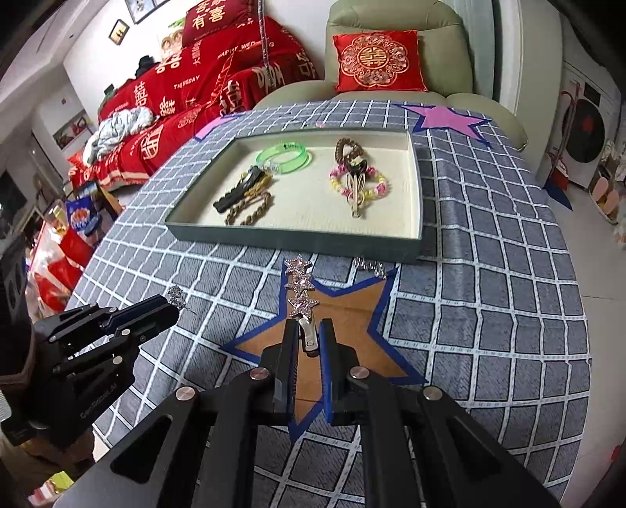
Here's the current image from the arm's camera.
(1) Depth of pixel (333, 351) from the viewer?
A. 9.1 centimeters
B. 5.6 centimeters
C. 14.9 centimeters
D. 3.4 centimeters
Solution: A. 9.1 centimeters
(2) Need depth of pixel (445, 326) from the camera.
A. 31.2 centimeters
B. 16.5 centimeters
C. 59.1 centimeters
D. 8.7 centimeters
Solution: B. 16.5 centimeters
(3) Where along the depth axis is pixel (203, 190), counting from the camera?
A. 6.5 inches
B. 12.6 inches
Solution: B. 12.6 inches
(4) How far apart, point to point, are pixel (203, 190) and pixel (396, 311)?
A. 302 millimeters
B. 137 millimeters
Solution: A. 302 millimeters
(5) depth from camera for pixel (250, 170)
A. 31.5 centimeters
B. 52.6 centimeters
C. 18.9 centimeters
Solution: A. 31.5 centimeters
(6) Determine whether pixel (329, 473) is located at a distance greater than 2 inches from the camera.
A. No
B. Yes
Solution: B. Yes
